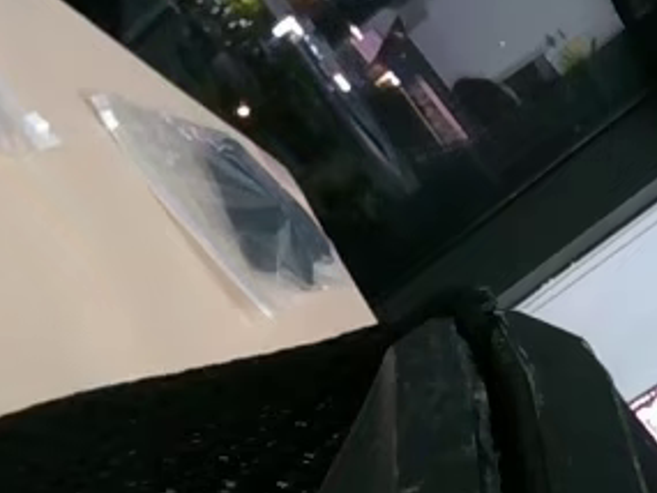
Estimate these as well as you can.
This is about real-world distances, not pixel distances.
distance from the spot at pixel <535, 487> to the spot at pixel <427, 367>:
1.9 cm
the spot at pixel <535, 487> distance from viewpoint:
6.5 cm
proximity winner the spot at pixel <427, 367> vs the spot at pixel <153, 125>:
the spot at pixel <427, 367>
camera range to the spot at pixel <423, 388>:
7.7 cm
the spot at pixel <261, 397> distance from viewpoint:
10.9 cm
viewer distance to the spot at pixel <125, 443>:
11.0 cm
